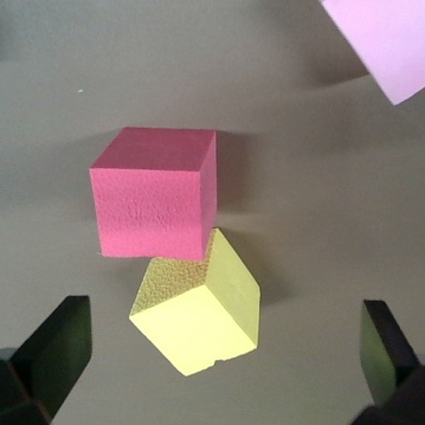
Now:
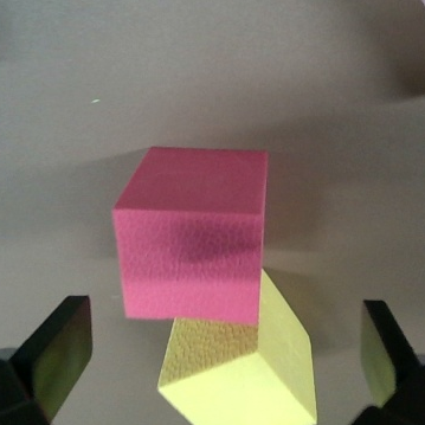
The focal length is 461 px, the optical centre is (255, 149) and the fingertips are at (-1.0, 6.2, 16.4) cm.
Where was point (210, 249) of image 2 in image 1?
[163, 199]
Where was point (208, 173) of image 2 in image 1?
[166, 145]
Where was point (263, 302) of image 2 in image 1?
[215, 252]
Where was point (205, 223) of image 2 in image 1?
[159, 178]
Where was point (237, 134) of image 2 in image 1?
[191, 117]
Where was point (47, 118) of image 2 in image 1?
[43, 105]
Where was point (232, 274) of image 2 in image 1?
[180, 219]
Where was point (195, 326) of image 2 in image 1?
[162, 272]
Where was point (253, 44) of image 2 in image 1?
[200, 45]
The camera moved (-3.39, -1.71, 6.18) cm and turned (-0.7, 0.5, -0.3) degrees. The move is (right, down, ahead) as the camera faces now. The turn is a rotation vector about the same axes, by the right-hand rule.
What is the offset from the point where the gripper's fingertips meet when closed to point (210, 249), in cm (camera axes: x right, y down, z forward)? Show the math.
Same point in image 1: (163, 199)
Lens distortion: small
Without the rotation = (163, 199) rotated by (0.7, -0.5, 0.3) degrees = (159, 193)
Parallax in y = 193 - 249 = -56 px
Pixels from centre = 193 - 149 = 44 px
Depth = (focal length * move down - pixels from centre * move ahead) / parallax = (461 * (-1.71) - 44 * 6.18) / (-56) = (-788.31 - 271.92) / (-56) = -1060.23 / (-56) = 18.9 cm
Right of the camera = (x - centre x) * depth / focal length = (210 - 255) * 18.9 / 461 = -1.8 cm
Down from the camera = (y - centre y) * depth / focal length = (249 - 149) * 18.9 / 461 = 4.1 cm
Offset = (right, down, depth) - fingertips = (-1.8, 4.1, 18.9) - (-1.0, 6.2, 16.4) = (-0.8, -2.1, 2.5) cm
Would the fingertips close on that exact spot? no
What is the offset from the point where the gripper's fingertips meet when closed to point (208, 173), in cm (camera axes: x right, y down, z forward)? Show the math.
Same point in image 1: (166, 145)
Lens distortion: small
Without the rotation = (166, 145) rotated by (0.7, -0.5, 0.3) degrees = (162, 139)
Parallax in x = 162 - 208 = -46 px
Pixels from centre = 162 - 255 = -93 px
Depth = (focal length * move right - pixels from centre * move ahead) / parallax = (461 * (-3.39) - (-93) * 6.18) / (-46) = (-1562.79 - (-574.74)) / (-46) = -988.05 / (-46) = 21.5 cm
Right of the camera = (x - centre x) * depth / focal length = (208 - 255) * 21.5 / 461 = -2.2 cm
Down from the camera = (y - centre y) * depth / focal length = (173 - 149) * 21.5 / 461 = 1.1 cm
Offset = (right, down, depth) - fingertips = (-2.2, 1.1, 21.5) - (-1.0, 6.2, 16.4) = (-1.2, -5.1, 5.1) cm
Would the fingertips close on that exact spot? no
